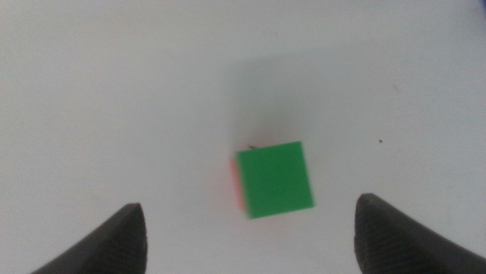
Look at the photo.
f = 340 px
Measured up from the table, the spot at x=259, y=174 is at 10.6 cm.
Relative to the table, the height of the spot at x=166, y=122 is 0.0 cm.
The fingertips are 21.8 cm off the table.
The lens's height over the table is 33.9 cm.
